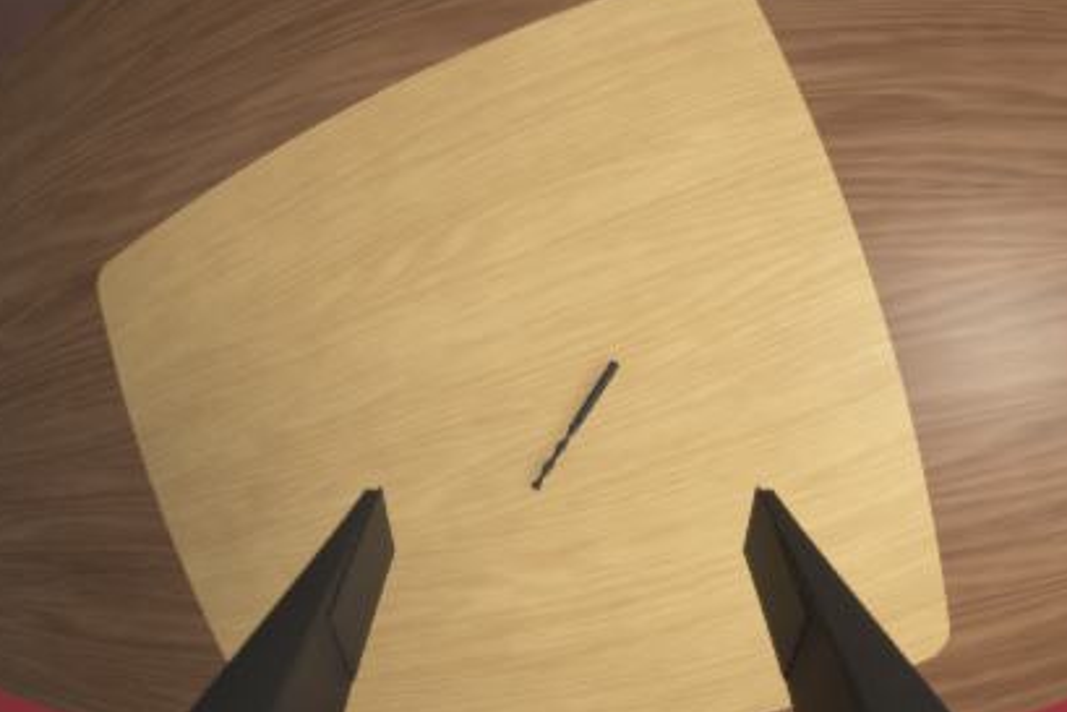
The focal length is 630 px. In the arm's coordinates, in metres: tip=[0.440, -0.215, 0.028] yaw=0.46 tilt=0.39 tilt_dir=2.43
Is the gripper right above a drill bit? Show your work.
Drill bit: at (577, 421)
Spot straight below the gripper: (618, 421)
Offset right in the picture ≈ -0.015 m
Offset up in the picture ≈ 0.001 m
Picture right, in the arm's axes = (cos(yaw), sin(yaw)) = (cos(0.46), sin(0.46)) = (0.896, 0.444)
Picture up, in the arm's axes = (-sin(yaw), cos(yaw)) = (-0.444, 0.896)
Move = offset right × picture right + offset up × picture up = -0.015 × (0.896, 0.444) + 0.001 × (-0.444, 0.896) = (-0.014, -0.006) m
Target = tip + move = (0.440, -0.215) + (-0.014, -0.006) = (0.426, -0.221) m
Distance to move = √((-0.014)² + (-0.006)²) = 0.015 m
Lined up (within 0.02 m)? 0.015 < 0.02, so yes
